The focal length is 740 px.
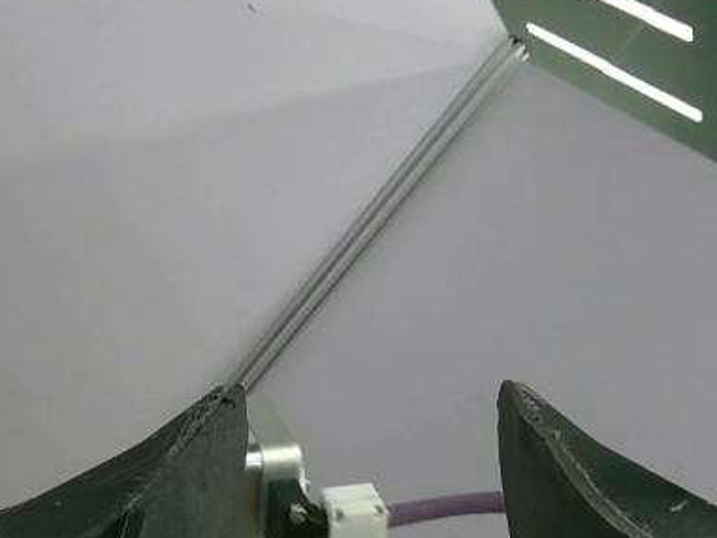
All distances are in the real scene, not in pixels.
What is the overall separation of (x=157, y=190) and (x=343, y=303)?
1.167 ft

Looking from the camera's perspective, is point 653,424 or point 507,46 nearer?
point 653,424

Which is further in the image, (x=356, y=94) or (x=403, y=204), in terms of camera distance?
(x=403, y=204)

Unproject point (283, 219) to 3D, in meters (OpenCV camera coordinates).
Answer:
(-0.098, -0.064, 0.967)

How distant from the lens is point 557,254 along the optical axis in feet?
3.13

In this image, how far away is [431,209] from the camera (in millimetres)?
1056

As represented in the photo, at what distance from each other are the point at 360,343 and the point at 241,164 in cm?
31.6

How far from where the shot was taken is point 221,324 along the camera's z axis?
1.01 m

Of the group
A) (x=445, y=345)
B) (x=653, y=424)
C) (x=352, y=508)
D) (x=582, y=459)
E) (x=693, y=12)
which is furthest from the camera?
(x=693, y=12)

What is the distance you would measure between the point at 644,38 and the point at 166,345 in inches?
99.19

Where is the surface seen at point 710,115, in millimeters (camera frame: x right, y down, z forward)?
(1404, -611, 2936)

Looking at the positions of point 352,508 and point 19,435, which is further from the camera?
point 19,435

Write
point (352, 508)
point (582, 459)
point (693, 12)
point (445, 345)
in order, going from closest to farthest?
point (582, 459)
point (352, 508)
point (445, 345)
point (693, 12)

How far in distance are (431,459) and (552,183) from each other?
0.40 meters

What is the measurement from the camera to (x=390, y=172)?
1053 millimetres

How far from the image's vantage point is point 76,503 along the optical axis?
86 mm

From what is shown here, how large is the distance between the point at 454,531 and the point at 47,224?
588 millimetres

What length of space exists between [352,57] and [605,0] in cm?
226.5

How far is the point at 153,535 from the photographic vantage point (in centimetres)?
8.7

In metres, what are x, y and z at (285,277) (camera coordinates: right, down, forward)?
(-0.104, 0.013, 1.044)

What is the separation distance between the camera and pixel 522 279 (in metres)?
0.96

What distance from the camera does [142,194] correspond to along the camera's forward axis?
0.80 meters

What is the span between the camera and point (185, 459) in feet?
0.34
